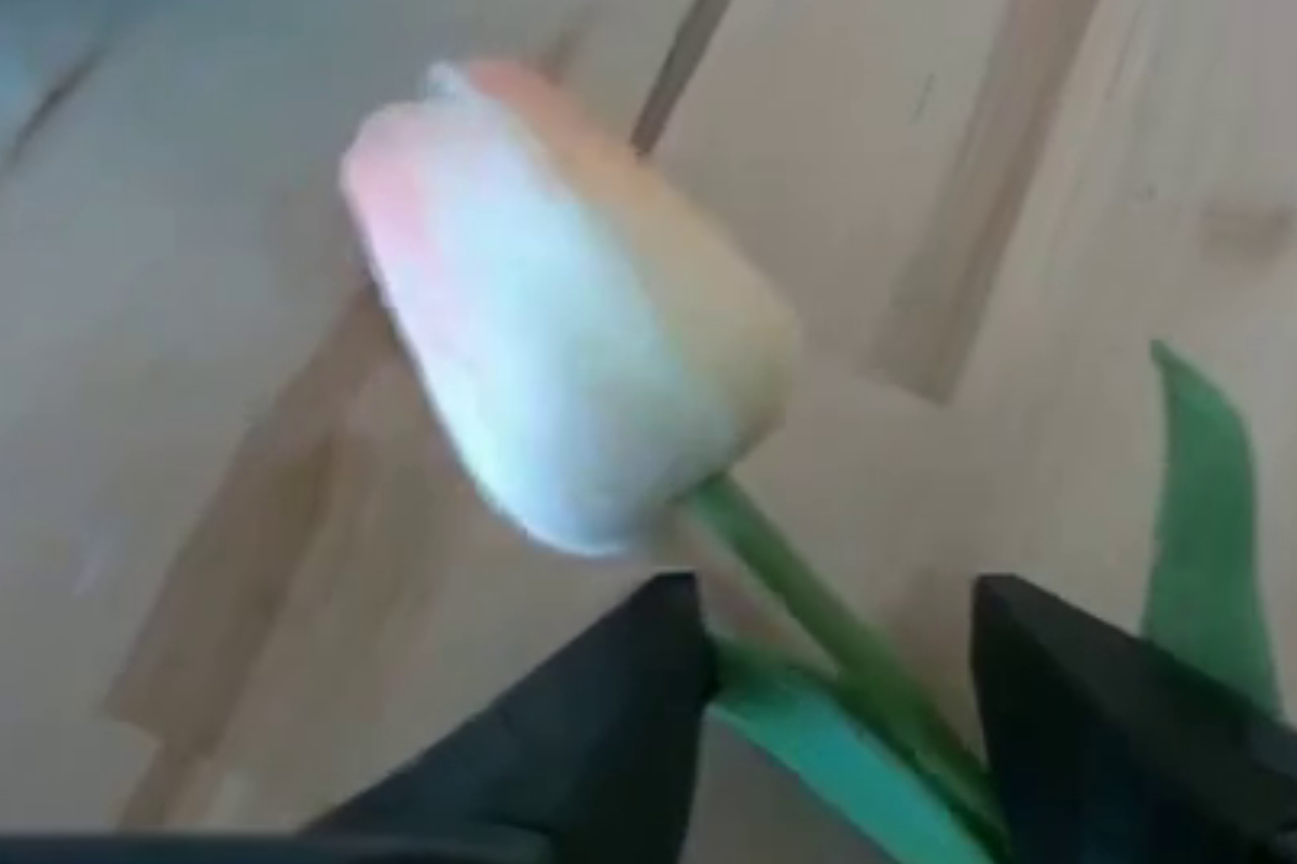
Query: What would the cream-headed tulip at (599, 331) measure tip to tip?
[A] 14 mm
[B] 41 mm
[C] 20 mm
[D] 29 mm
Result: [B] 41 mm
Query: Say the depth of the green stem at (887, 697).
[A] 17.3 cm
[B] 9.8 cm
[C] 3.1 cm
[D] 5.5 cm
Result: [B] 9.8 cm
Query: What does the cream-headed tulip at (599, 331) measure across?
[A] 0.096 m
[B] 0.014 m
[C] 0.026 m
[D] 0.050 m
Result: [C] 0.026 m
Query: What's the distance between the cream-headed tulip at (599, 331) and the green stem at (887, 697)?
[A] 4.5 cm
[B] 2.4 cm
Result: [A] 4.5 cm
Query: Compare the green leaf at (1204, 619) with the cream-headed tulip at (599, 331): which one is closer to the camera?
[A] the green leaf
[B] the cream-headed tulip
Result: [B] the cream-headed tulip
